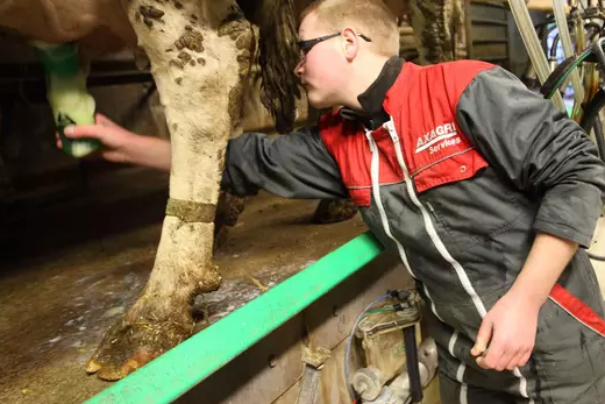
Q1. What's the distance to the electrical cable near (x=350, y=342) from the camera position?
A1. 64.6 inches from the camera.

